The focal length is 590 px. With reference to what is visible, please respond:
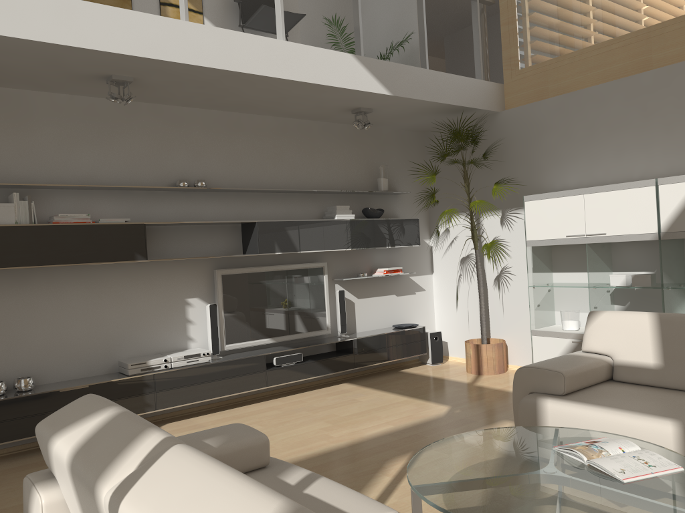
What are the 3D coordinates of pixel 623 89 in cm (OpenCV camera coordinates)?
(244, -145, 515)

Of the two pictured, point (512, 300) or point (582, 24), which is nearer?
point (582, 24)

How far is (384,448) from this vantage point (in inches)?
156

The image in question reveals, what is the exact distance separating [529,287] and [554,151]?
1340mm

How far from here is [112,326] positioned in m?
4.82

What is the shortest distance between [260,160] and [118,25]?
6.76ft

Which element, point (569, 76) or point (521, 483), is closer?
point (521, 483)

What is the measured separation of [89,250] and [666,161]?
4651 mm

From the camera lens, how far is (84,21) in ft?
12.2

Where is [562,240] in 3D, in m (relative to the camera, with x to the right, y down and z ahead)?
(1.94, -0.14, 5.25)

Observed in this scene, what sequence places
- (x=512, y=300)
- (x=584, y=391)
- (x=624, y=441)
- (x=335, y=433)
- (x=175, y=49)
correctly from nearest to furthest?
(x=624, y=441) < (x=584, y=391) < (x=175, y=49) < (x=335, y=433) < (x=512, y=300)

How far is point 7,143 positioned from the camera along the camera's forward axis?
441 cm

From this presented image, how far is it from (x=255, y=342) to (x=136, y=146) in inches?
79.5

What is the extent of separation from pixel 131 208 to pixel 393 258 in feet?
9.71

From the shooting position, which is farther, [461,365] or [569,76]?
[461,365]

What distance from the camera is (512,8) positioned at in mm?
6124

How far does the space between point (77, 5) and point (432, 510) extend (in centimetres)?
361

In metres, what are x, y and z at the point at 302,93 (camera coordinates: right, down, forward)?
(-0.34, -1.39, 5.06)

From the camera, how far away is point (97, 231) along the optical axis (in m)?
4.49

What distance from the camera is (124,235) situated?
4611 mm

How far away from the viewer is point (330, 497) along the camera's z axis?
7.19ft

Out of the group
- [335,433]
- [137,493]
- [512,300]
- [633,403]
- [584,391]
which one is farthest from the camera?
[512,300]

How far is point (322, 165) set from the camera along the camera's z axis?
6143mm
